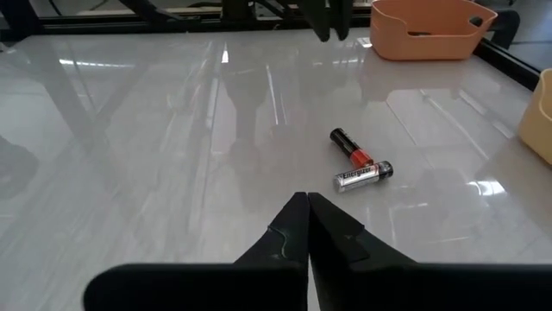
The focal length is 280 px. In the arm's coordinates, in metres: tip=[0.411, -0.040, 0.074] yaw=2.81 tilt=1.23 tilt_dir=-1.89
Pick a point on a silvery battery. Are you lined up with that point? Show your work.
Silvery battery: at (371, 174)
Going straight down, the gripper lands at: (298, 297)
Error right in the image ≈ 0.060 m
Error up in the image ≈ 0.089 m
Image right, in the arm's axes = (cos(yaw), sin(yaw)) = (cos(2.81), sin(2.81)) = (-0.946, 0.326)
Image up, in the arm's axes = (-sin(yaw), cos(yaw)) = (-0.326, -0.946)
Move = error right × image right + error up × image up = 0.060 × (-0.946, 0.326) + 0.089 × (-0.326, -0.946) = (-0.086, -0.065) m
Target = tip + move = (0.411, -0.040) + (-0.086, -0.065) = (0.325, -0.105) m
Distance to move = √((-0.086)² + (-0.065)²) = 0.108 m
Lined up (within 0.02 m)? 0.108 ≥ 0.02, so no
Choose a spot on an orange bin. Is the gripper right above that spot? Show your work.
Orange bin: at (437, 37)
Going straight down, the gripper lands at: (298, 297)
Error right in the image ≈ 0.201 m
Error up in the image ≈ 0.321 m
Image right, in the arm's axes = (cos(yaw), sin(yaw)) = (cos(2.81), sin(2.81)) = (-0.946, 0.326)
Image up, in the arm's axes = (-sin(yaw), cos(yaw)) = (-0.326, -0.946)
Move = error right × image right + error up × image up = 0.201 × (-0.946, 0.326) + 0.321 × (-0.326, -0.946) = (-0.295, -0.238) m
Target = tip + move = (0.411, -0.040) + (-0.295, -0.238) = (0.116, -0.278) m
Distance to move = √((-0.295)² + (-0.238)²) = 0.379 m
Lined up (within 0.02 m)? 0.379 ≥ 0.02, so no
